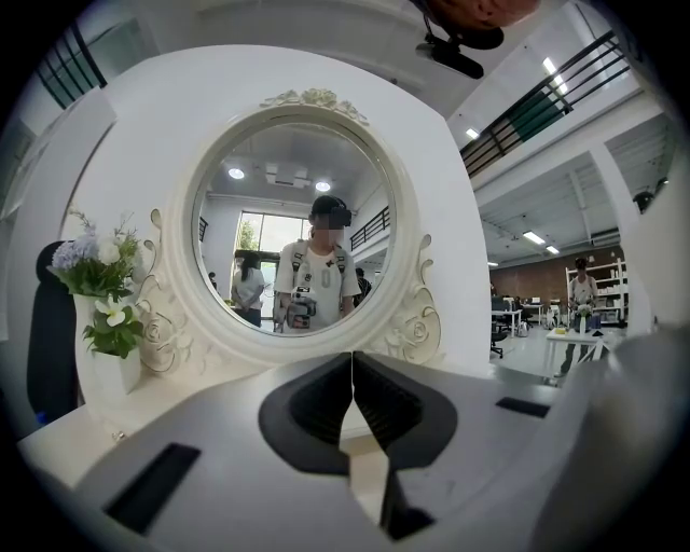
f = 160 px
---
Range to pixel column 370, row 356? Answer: roughly 9.7 cm
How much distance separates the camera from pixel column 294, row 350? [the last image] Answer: roughly 24.7 cm
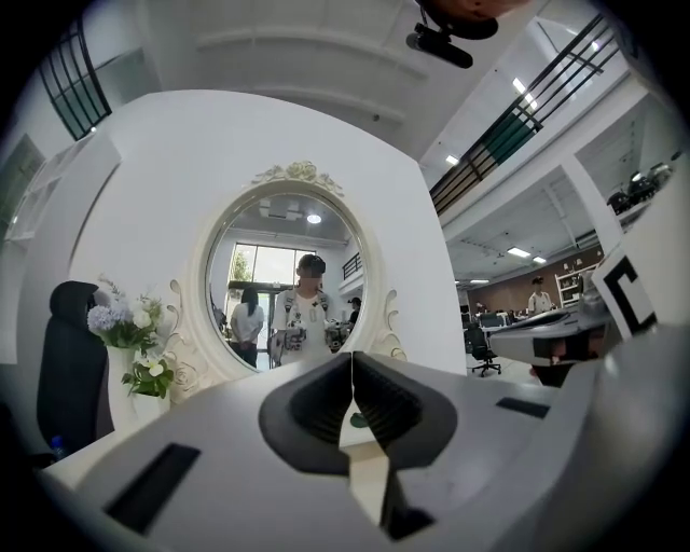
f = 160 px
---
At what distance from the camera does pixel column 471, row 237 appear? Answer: roughly 267.3 cm
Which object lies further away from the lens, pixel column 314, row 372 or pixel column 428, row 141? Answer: pixel column 428, row 141
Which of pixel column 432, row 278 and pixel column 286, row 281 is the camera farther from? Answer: pixel column 432, row 278
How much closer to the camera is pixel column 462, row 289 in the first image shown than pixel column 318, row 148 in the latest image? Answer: 13.8 cm
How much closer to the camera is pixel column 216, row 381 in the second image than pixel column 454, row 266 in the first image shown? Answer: 16.9 cm
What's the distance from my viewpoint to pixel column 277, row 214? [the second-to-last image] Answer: roughly 32.4 cm
